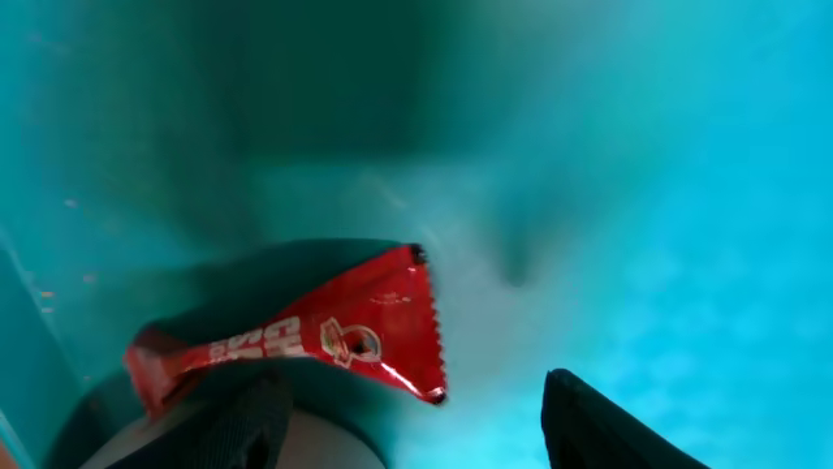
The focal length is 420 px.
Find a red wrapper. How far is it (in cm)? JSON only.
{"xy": [359, 325], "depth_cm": 9.8}
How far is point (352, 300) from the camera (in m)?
0.099
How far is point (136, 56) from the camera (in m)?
0.083
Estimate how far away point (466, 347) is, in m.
0.123
